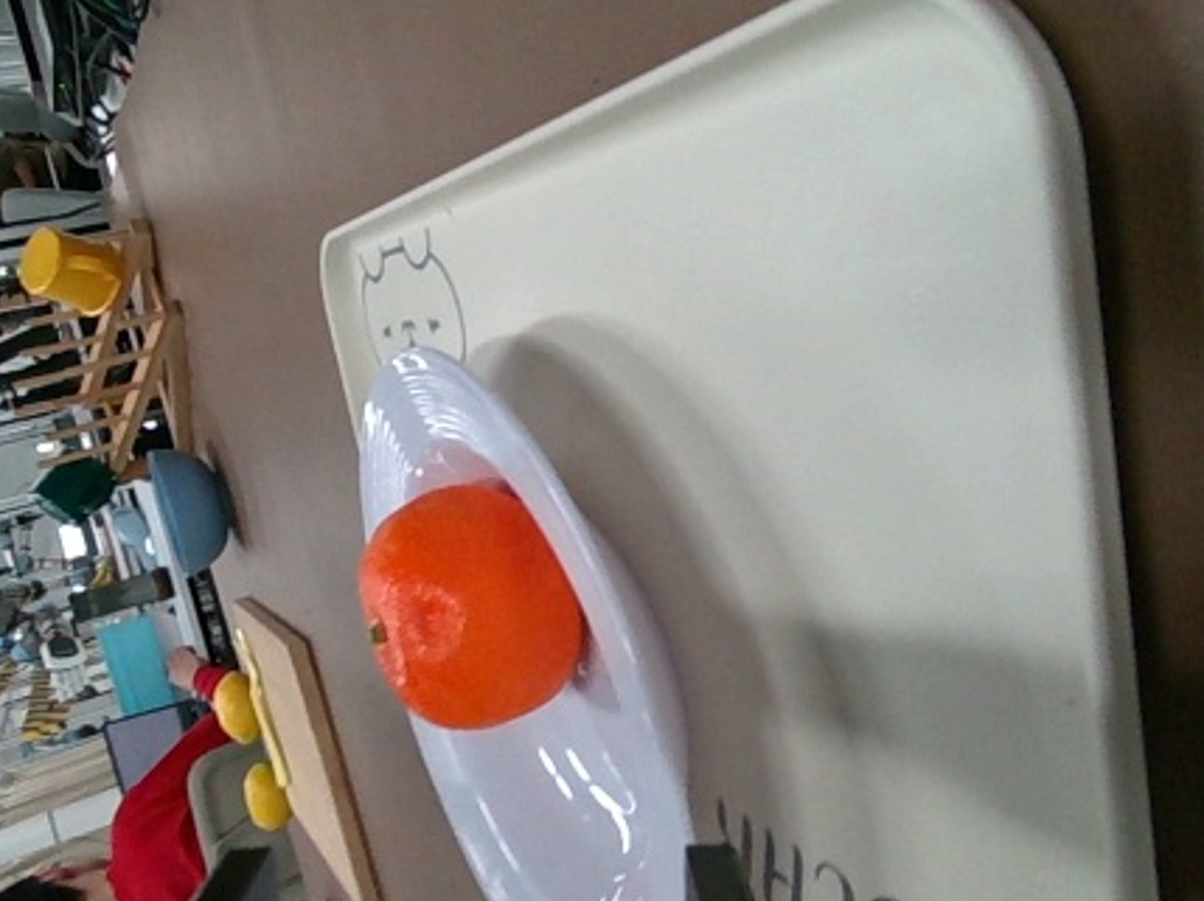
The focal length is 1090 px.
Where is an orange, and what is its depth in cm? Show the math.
Location: (467, 604)
Opposite edges: (415, 501), (522, 715)
Apparent size = sqrt((522 - 415)^2 + (715 - 501)^2) = 239 px
True size: about 6.9 cm
Depth = focal length * true size / apparent size = 1090 * 6.9 / 239 = 31.5 cm
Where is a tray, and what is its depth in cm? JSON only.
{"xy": [882, 352], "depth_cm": 19.2}
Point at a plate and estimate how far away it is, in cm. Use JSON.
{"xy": [587, 893], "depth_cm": 34.3}
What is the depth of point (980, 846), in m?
0.203
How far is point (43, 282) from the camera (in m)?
1.035
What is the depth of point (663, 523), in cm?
28.1
